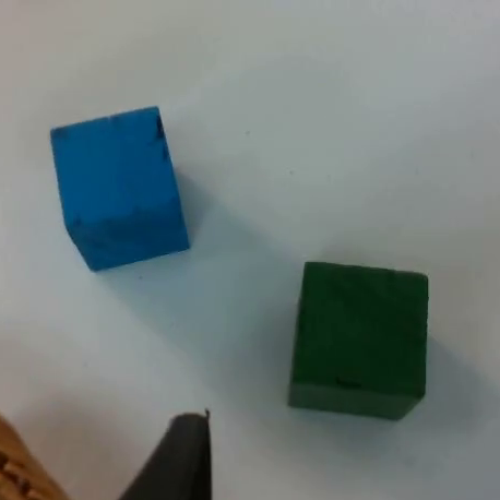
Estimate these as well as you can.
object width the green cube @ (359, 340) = 0.048 meters
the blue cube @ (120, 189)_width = 0.047 meters
